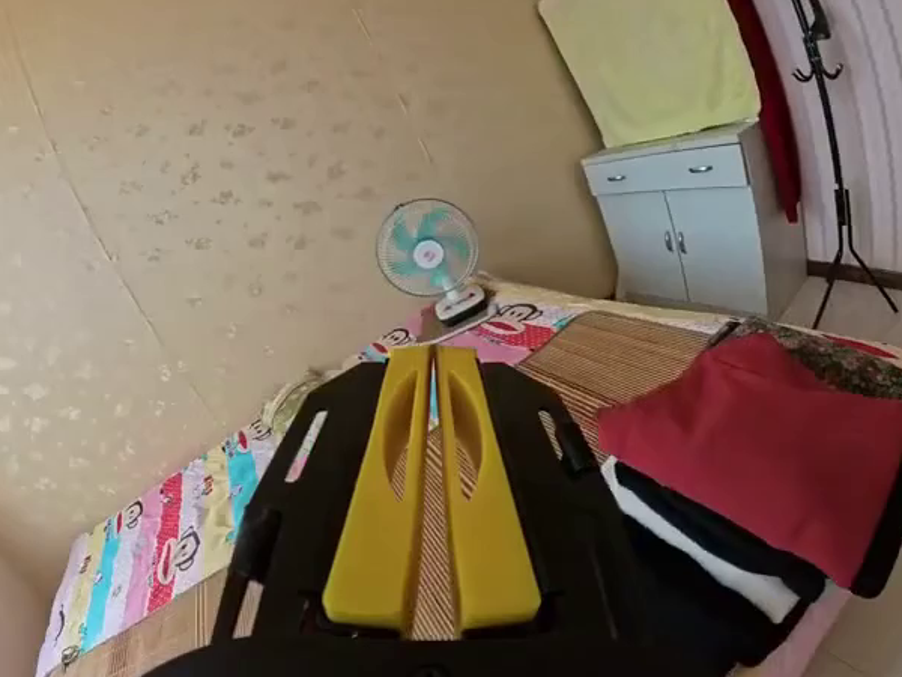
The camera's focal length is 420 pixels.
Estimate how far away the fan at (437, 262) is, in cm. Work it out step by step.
Actual size: about 30.1 cm
Edge pixels: (383, 273), (477, 254)
Size in pixels = sqrt((477 - 383)^2 + (273 - 254)^2) = 96 px
Distance from the camera = focal length * actual size / size in pixels = 420 * 30.1 / 96 = 131.7 cm
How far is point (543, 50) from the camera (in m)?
1.552
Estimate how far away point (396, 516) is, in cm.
7.2
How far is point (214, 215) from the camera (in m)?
1.237
